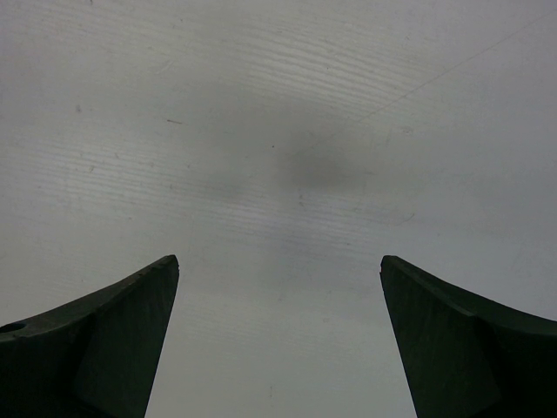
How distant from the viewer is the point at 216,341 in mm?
271

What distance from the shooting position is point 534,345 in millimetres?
59

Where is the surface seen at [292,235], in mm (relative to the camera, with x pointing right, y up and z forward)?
(7, -17, 242)

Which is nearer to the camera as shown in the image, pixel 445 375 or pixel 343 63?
pixel 445 375

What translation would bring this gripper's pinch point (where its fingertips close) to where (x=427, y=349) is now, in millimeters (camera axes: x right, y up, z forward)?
(46, -19, -46)

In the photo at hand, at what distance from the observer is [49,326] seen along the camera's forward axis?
0.246 ft

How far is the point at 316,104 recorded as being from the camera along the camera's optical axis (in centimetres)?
21.4

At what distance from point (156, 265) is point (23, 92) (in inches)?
6.83

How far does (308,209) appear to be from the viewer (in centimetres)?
23.6

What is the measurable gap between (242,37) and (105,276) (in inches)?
7.68

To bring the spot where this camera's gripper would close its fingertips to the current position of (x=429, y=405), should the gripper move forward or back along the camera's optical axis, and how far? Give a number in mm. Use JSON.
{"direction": "back", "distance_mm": 46}

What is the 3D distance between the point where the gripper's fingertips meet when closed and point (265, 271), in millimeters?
105

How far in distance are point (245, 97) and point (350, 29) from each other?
7.4 cm

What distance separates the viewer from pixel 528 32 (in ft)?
0.652

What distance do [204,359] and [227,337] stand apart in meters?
0.030

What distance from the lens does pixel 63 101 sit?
217mm

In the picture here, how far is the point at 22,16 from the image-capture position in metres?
0.203

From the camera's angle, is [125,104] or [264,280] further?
[264,280]

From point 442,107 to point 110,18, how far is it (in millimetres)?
209

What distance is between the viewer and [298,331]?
0.875 ft

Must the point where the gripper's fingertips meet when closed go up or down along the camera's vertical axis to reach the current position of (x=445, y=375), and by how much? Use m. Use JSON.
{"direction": "down", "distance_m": 0.022}

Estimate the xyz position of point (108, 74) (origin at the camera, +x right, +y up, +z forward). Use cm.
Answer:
(-10.9, 8.5, 21.1)

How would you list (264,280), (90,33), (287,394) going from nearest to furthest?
(90,33) < (264,280) < (287,394)

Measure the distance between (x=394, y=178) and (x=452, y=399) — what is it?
0.159 metres

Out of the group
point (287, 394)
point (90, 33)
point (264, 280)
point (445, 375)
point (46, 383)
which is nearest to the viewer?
point (46, 383)

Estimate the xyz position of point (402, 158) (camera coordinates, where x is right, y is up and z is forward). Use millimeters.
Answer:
(78, 35, 223)

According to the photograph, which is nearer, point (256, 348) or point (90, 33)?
point (90, 33)
